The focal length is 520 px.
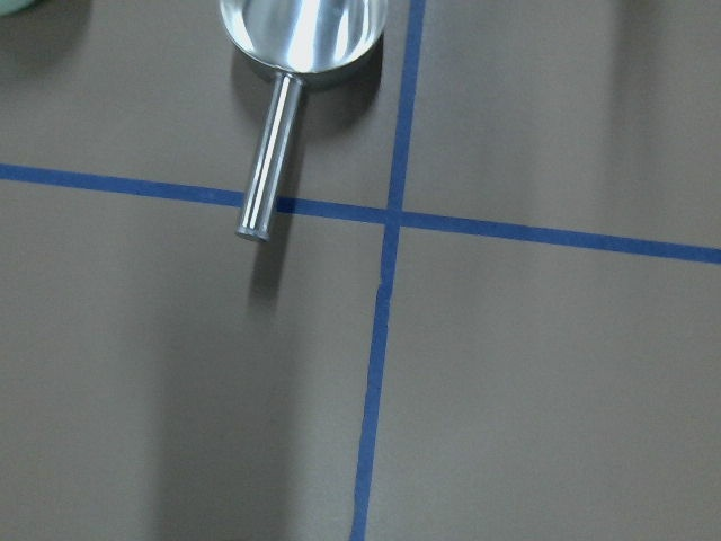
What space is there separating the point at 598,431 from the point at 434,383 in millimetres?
110

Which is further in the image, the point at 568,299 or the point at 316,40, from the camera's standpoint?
the point at 568,299

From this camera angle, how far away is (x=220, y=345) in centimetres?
33.2

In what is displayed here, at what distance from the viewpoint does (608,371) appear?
335 millimetres

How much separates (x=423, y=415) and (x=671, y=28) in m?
0.303

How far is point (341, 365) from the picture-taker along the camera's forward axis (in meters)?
0.332

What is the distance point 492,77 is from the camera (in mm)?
341

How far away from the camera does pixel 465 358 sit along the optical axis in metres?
0.334

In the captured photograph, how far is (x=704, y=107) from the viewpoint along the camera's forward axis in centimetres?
34.3

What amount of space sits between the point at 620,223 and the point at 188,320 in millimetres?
285

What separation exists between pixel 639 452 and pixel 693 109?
22.7 centimetres

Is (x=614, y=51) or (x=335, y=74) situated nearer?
(x=335, y=74)

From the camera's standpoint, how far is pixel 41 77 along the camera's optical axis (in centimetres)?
33.7

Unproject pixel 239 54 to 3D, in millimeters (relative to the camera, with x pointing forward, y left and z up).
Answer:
(339, 80, 139)

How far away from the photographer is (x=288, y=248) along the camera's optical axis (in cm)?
33.5

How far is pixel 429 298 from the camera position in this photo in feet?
1.099

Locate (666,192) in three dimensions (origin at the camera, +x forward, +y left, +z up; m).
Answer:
(0.340, -0.199, 0.050)

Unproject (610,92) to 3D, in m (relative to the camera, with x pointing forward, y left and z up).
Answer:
(0.342, -0.163, 0.116)

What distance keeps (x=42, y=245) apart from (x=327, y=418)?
0.700 ft

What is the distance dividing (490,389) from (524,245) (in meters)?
0.095

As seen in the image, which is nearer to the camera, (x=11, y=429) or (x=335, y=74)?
(x=335, y=74)
